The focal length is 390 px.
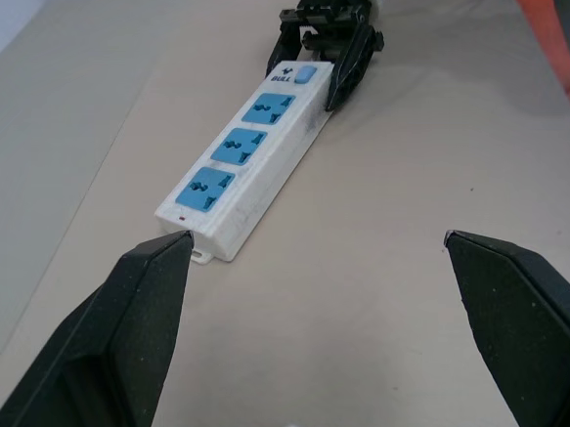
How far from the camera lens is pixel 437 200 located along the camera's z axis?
259 millimetres

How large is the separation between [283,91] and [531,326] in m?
0.275

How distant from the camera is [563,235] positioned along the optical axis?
22.3 centimetres

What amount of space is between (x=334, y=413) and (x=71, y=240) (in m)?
0.258

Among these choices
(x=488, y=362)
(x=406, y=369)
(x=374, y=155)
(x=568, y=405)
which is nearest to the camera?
(x=568, y=405)

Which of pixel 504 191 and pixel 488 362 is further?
pixel 504 191

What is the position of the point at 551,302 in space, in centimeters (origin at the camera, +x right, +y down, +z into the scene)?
(4.5, 1.5, 6.5)

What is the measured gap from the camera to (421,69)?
33.8 centimetres

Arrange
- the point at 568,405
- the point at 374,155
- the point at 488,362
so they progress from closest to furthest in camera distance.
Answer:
the point at 568,405 < the point at 488,362 < the point at 374,155

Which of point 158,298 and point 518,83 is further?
point 518,83

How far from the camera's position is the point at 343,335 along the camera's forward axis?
22.3 centimetres

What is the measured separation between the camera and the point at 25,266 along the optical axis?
0.326 meters

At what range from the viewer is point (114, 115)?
436mm

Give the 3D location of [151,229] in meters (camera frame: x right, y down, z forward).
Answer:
(-0.109, 0.013, 0.313)

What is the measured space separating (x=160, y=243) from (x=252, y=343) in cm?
16.2

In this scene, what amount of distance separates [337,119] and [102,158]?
240 millimetres

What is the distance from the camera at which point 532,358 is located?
6.9cm

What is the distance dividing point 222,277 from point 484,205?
18.1cm

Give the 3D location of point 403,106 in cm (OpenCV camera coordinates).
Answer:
(9.7, -8.8, 31.8)

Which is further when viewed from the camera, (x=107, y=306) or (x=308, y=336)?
(x=308, y=336)

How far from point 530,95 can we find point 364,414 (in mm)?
261

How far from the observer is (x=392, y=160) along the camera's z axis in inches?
11.40

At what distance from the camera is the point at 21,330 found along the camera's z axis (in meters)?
0.283
